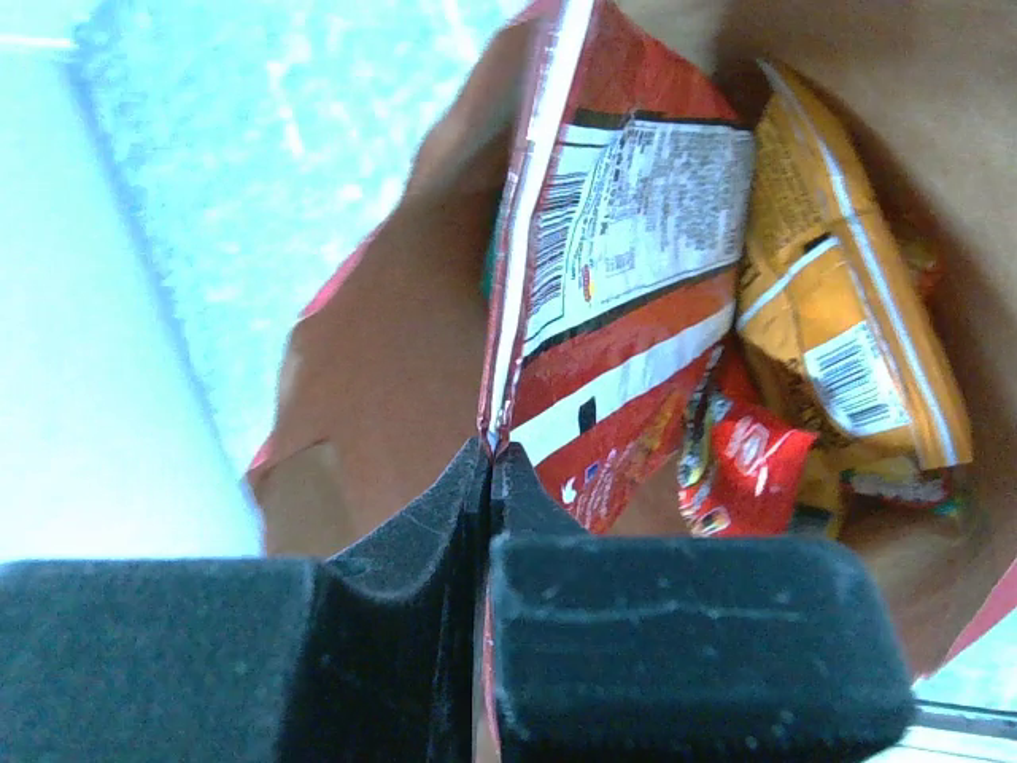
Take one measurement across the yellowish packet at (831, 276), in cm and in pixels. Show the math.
True size ≈ 7.4 cm
Endpoints: (739, 316), (897, 249)
Size in the image = sqrt((897 - 739)^2 + (316 - 249)^2) = 172 px
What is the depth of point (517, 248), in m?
0.125
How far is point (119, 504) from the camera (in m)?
0.653
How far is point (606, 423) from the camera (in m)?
0.193
